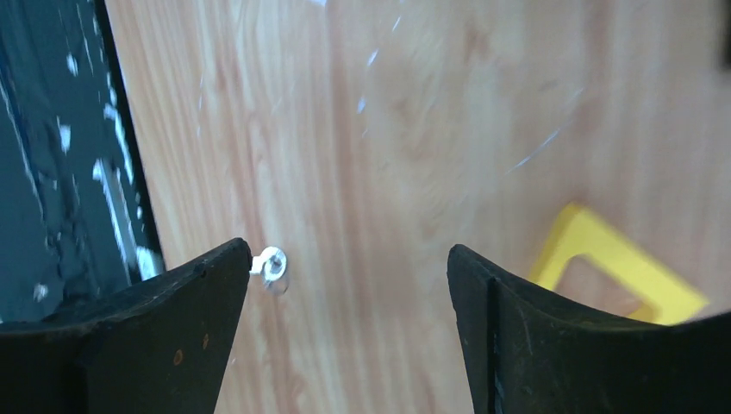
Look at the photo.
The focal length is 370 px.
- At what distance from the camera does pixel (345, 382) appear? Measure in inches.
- 10.0 in
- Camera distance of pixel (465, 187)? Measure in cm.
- 21.8 cm
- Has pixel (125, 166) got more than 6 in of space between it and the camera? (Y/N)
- Y
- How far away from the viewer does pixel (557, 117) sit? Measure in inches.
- 8.1 in
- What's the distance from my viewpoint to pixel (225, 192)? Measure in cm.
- 22.7 cm
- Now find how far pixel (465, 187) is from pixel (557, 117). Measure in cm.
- 6.3 cm
